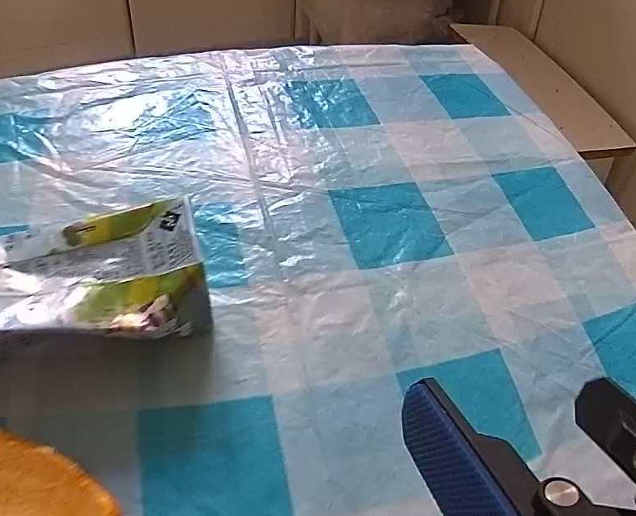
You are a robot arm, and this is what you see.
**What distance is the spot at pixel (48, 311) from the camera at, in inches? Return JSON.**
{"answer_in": 6.8}

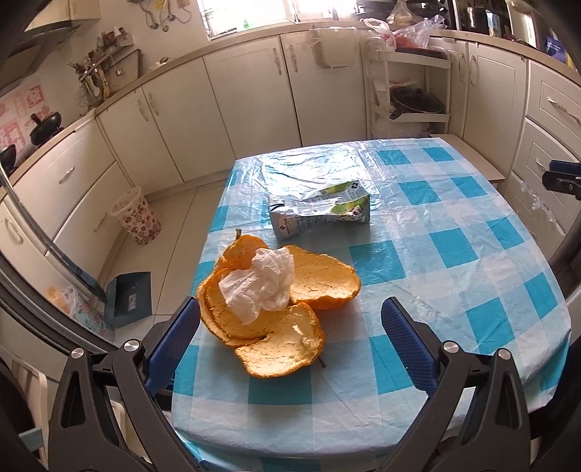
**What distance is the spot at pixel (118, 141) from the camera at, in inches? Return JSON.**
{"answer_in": 37.9}

